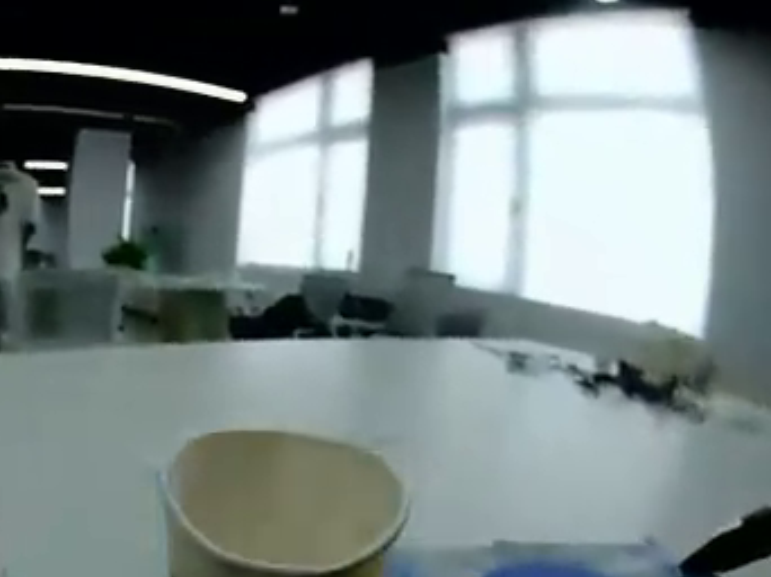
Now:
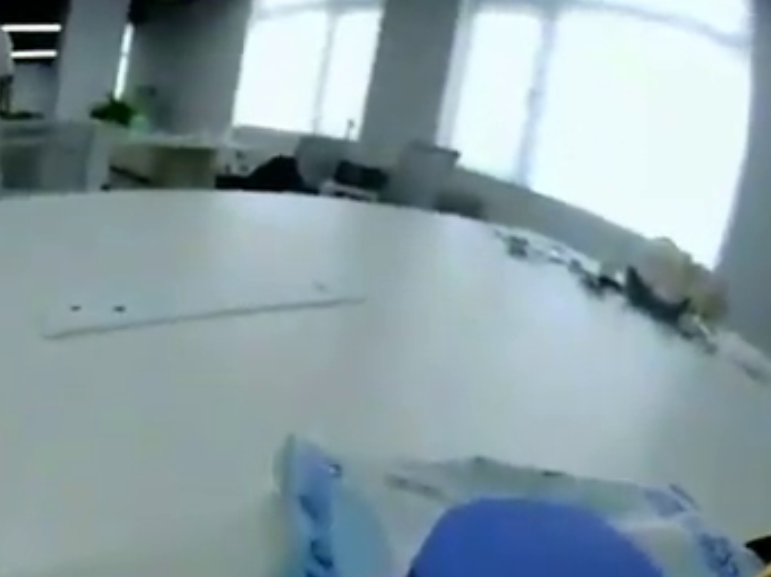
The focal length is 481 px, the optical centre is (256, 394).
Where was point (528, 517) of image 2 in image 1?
[535, 572]
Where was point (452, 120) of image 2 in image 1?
[444, 241]
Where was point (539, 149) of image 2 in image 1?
[528, 258]
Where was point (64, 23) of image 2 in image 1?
[71, 162]
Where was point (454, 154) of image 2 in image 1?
[450, 276]
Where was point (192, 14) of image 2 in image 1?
[191, 153]
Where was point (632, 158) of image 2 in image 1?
[613, 247]
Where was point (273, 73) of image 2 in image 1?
[273, 210]
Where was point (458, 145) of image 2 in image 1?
[453, 266]
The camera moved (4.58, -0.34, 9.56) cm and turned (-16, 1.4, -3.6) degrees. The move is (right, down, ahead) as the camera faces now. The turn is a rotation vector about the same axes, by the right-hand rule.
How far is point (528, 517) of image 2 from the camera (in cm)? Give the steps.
Match in image 1: (535, 572)
Lens distortion: too large to triangulate
Depth ~ 16.6 cm
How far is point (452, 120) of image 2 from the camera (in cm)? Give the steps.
Match in image 1: (444, 241)
Lens distortion: too large to triangulate
Depth ~ 229.2 cm
